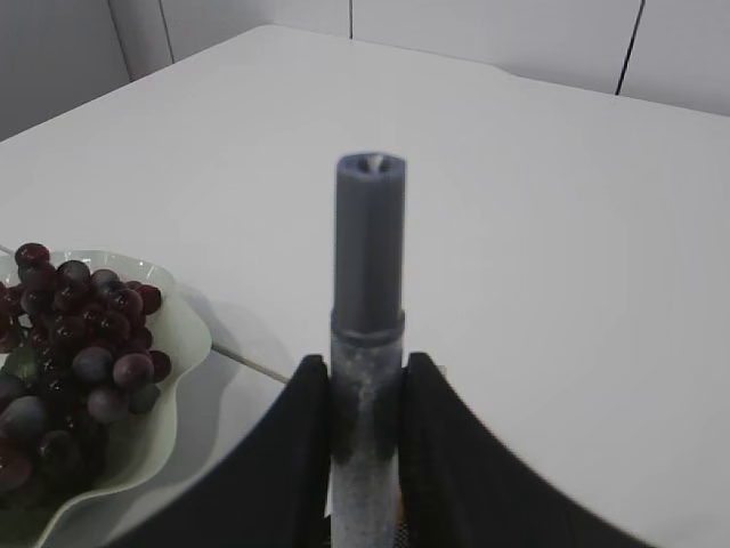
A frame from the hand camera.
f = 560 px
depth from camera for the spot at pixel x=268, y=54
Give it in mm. 834 mm
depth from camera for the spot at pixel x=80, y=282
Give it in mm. 333 mm
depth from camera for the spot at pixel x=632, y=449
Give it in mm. 321 mm
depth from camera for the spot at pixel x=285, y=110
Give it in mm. 684 mm
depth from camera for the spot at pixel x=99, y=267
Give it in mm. 369 mm
